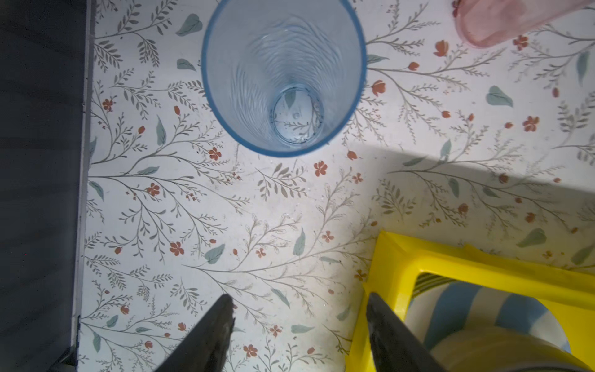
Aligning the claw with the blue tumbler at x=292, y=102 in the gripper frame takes 0.3cm left and 6.0cm up.
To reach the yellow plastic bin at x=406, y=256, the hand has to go right.
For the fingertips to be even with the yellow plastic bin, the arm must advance 6.2cm.
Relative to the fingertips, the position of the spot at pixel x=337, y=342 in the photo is lower.
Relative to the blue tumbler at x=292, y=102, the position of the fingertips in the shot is lower.
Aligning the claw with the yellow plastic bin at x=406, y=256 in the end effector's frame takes 8.7cm right and 3.2cm down.
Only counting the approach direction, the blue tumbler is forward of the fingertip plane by 19.3cm.
